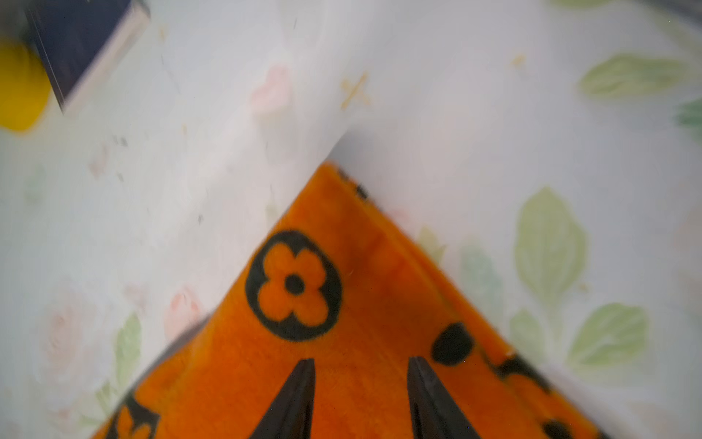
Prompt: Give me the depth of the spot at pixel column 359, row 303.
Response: 13.5 cm from the camera.

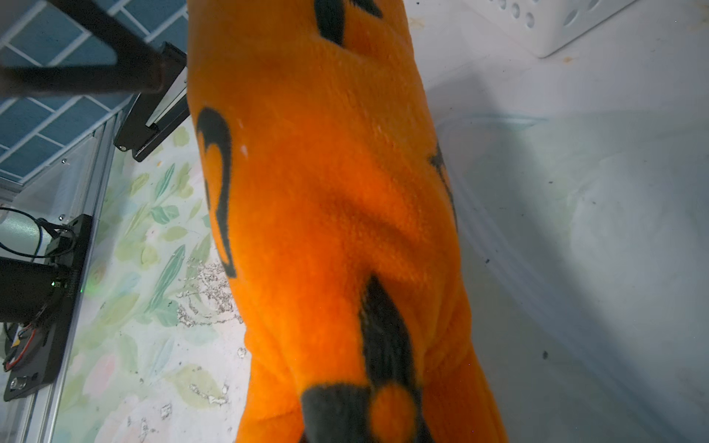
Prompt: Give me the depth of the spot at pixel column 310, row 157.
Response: 6.9 cm from the camera.

